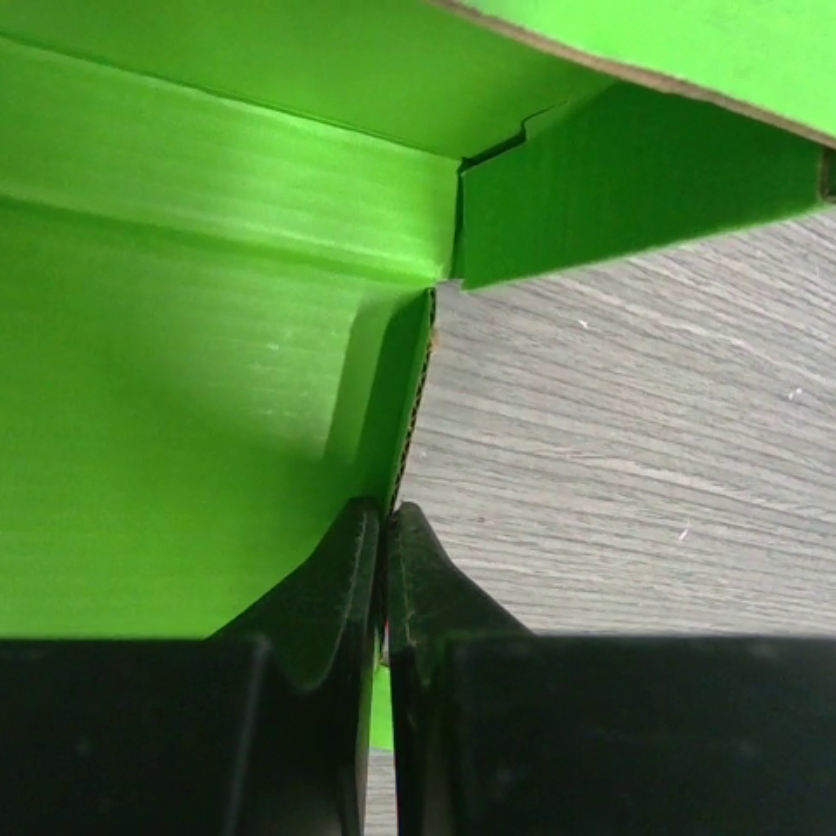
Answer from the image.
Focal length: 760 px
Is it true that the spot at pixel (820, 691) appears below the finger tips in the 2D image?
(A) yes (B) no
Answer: A
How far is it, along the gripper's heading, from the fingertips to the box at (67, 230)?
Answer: 1.7 centimeters
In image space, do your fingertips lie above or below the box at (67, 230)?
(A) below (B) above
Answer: A
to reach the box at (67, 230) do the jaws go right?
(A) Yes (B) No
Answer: B
